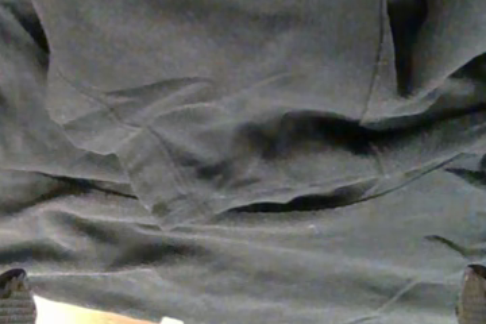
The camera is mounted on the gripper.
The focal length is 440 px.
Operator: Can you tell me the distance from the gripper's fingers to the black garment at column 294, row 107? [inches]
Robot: 3.4 in
